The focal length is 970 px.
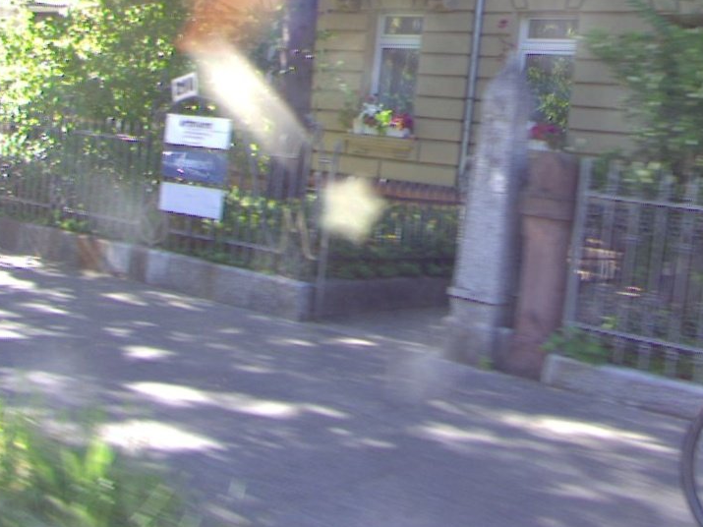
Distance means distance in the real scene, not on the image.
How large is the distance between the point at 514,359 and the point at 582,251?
82cm

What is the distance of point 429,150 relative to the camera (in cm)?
1400

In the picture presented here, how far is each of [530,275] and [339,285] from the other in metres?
2.25

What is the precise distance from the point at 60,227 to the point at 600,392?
597 cm

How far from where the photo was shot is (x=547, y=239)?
615cm

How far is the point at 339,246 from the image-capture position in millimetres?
8408

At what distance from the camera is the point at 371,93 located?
14944mm

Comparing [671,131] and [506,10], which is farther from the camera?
[506,10]

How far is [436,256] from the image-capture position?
9.24m

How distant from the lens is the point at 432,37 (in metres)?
14.0

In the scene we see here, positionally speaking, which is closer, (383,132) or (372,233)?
(372,233)

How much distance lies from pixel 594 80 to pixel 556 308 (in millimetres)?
6954

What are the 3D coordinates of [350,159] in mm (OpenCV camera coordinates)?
(19, -1543, 14993)

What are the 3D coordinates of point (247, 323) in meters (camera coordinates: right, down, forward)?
(-0.76, 0.44, 7.52)

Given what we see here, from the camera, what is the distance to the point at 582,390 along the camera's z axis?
6020 mm

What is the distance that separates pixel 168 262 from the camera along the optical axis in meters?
8.70

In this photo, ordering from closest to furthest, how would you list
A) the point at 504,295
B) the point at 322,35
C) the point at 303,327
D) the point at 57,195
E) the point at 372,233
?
the point at 504,295
the point at 303,327
the point at 372,233
the point at 57,195
the point at 322,35

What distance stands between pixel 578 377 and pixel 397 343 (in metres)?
1.58

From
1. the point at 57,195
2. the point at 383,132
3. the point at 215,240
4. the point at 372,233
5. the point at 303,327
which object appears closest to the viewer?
the point at 303,327

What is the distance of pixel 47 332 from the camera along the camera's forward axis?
676 centimetres

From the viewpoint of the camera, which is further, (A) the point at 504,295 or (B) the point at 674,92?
(A) the point at 504,295

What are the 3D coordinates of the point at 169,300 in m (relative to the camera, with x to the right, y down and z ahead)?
(-1.48, 0.29, 8.31)

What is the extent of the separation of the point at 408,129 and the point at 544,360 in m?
8.33
